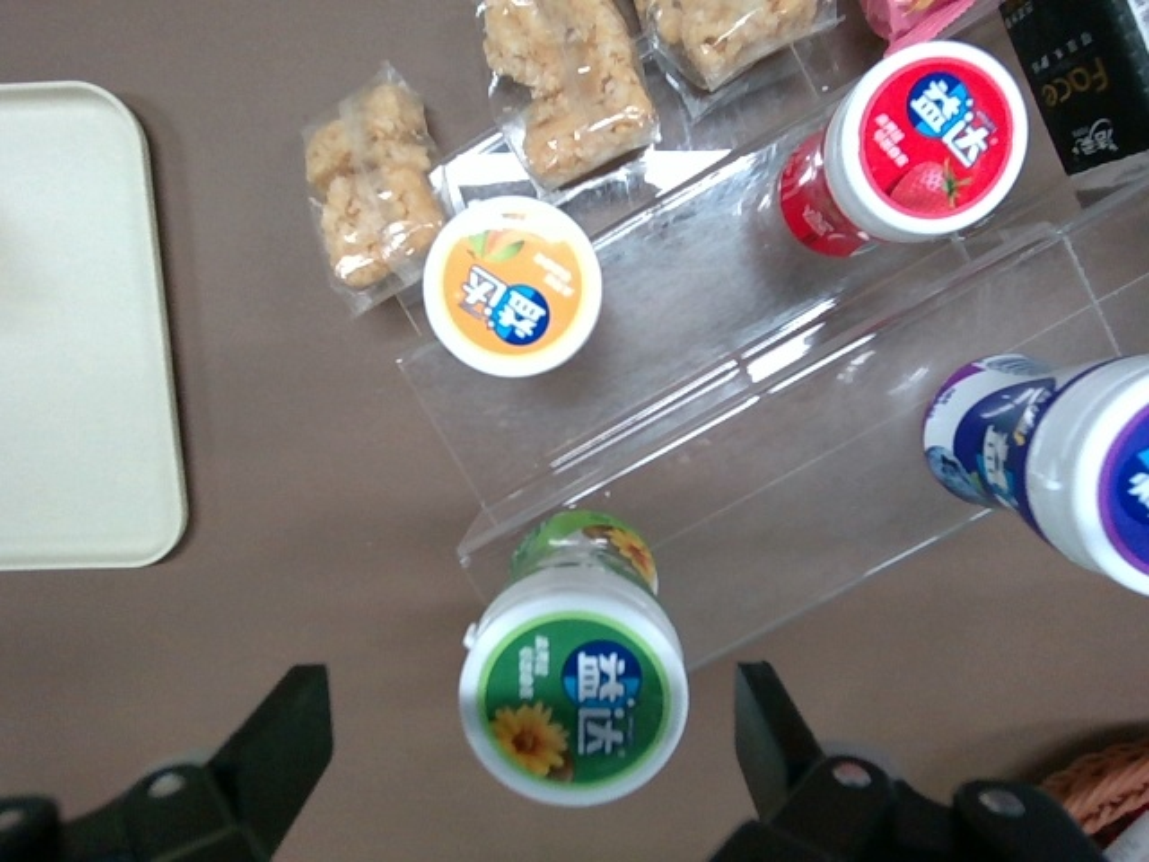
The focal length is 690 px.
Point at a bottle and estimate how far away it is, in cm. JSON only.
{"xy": [571, 683], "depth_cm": 16.1}
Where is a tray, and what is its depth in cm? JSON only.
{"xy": [90, 439], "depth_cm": 39.6}
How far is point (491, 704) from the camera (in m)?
0.163
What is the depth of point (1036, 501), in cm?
16.6
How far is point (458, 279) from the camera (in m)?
0.209
